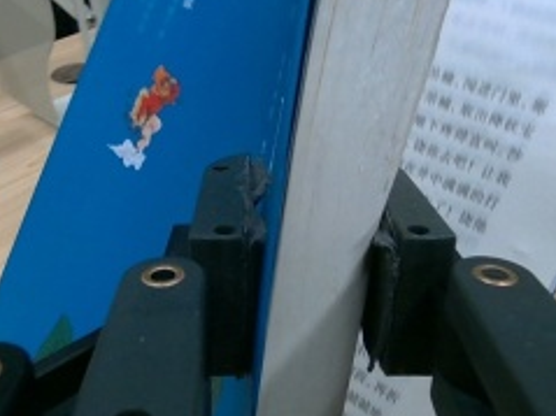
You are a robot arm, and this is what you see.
distance from camera to the surface at (x=522, y=293)?
A: 0.119 m
B: 0.194 m
C: 0.073 m
D: 0.316 m
C
How distant is the surface at (x=454, y=247) from the surface at (x=522, y=293)?
A: 0.054 m
B: 0.012 m
C: 0.025 m
B
The surface at (x=157, y=300) is how far from the camera?
A: 0.014 m
B: 0.070 m
C: 0.041 m
D: 0.024 m
B
